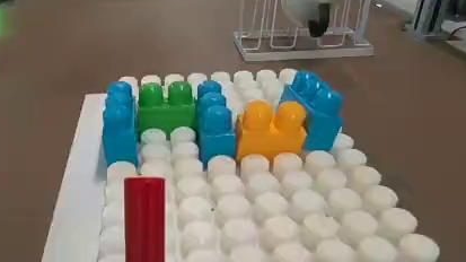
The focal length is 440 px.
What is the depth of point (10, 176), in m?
0.46
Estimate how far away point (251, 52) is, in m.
0.78
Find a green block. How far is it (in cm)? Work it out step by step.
Pixel: (168, 113)
Edges: (139, 108), (194, 108)
Size in the image = 194 − 139 = 55 px
Physical size ≈ 5.9 cm
Distance = focal length × physical size ÷ size in the image = 440 × 5.9 ÷ 55 = 47.2 cm
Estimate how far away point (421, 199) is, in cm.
42.1
